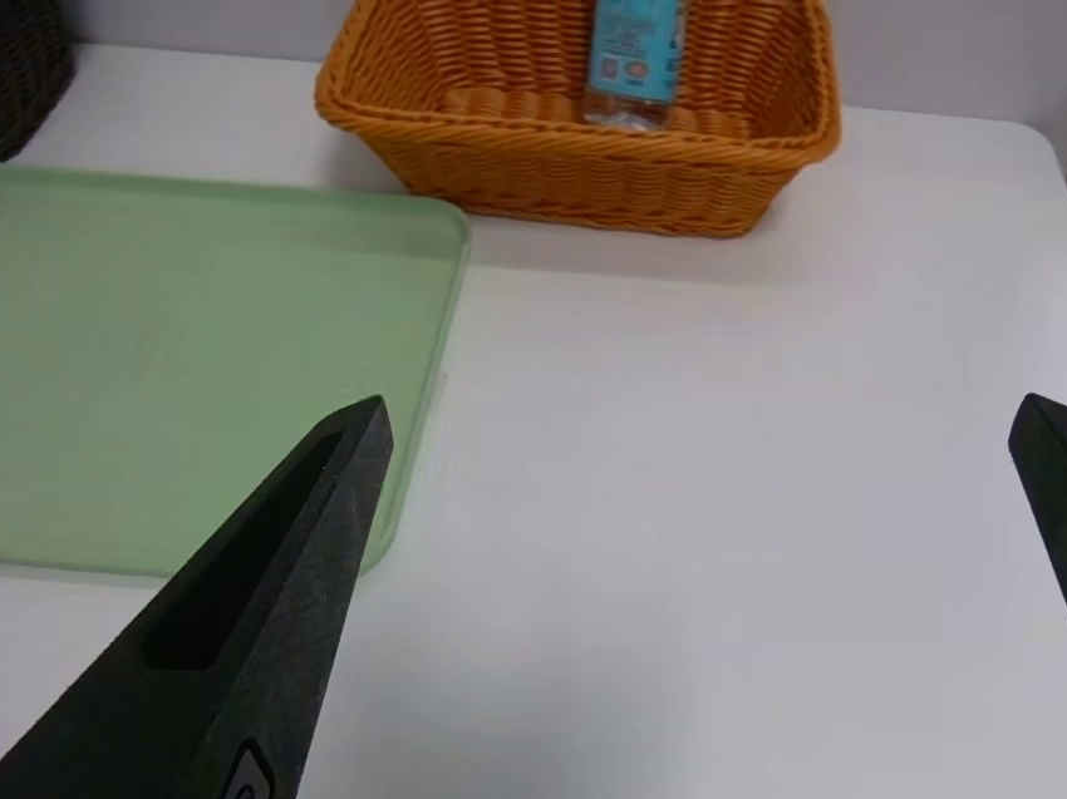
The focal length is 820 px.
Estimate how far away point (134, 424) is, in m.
0.41
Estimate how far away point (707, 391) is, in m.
0.45
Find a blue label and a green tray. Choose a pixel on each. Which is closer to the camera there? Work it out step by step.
Blue label: at (635, 64), depth ≈ 49.9 cm
Green tray: at (99, 334), depth ≈ 44.7 cm
Compare the depths: 44.7 < 49.9
Closer to the camera: green tray
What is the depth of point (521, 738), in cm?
33.8
